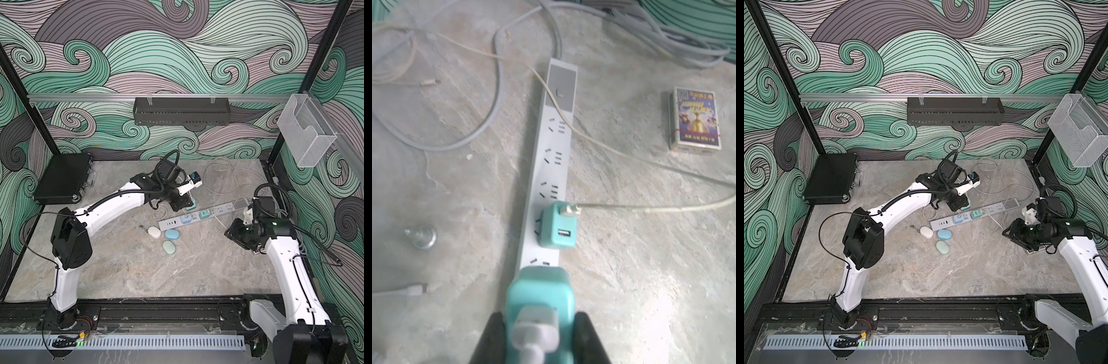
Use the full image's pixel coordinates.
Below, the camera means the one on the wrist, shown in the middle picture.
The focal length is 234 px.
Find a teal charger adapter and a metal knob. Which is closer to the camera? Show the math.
Teal charger adapter: at (540, 292), depth ≈ 7.9 cm
Metal knob: at (422, 235), depth ≈ 27.2 cm
Comparison: 7.9 < 27.2
Closer to the camera: teal charger adapter
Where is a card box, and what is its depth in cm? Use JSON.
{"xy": [694, 120], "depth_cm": 32.9}
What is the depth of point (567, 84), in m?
0.33
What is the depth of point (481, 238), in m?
0.30
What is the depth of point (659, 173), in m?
0.33
